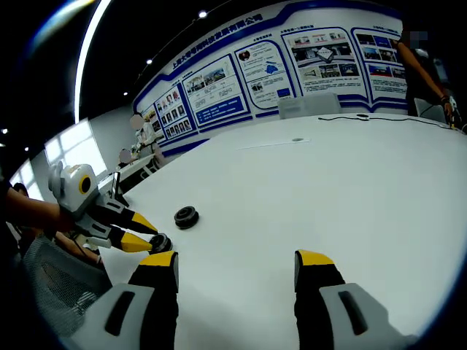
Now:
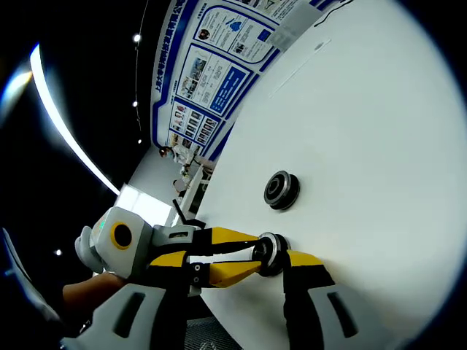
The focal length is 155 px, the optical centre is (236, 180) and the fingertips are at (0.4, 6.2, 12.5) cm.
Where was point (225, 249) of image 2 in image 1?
[137, 228]
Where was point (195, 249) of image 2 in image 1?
[120, 219]
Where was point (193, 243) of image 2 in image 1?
[120, 214]
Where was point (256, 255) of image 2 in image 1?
[152, 241]
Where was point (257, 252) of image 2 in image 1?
[153, 240]
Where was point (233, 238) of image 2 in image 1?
[144, 223]
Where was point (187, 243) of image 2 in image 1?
[117, 212]
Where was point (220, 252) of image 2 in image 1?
[133, 229]
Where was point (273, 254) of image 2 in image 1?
[160, 245]
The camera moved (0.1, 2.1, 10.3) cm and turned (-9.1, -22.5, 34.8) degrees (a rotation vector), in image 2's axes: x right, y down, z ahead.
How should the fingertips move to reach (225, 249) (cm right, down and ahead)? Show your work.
Same point in image 1: (137, 228)
Lens distortion: too large to triangulate
Depth by eye ≈ 14.5 cm
Right of the camera ≈ -1.1 cm
Down from the camera ≈ 6.9 cm
From the fingertips = (right, down, depth) - fingertips = (-1.1, 6.9, 14.5) - (0.4, 6.2, 12.5) = (-1.5, 0.7, 2.0) cm
Between the fingers? no
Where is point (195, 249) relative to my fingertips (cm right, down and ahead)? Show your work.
Same point in image 1: (120, 219)
Lens distortion: too large to triangulate
Depth by eye ≈ 14.7 cm
Right of the camera ≈ -4.3 cm
Down from the camera ≈ 7.2 cm
From the fingertips = (right, down, depth) - fingertips = (-4.3, 7.2, 14.7) - (0.4, 6.2, 12.5) = (-4.7, 1.0, 2.2) cm
Between the fingers? no
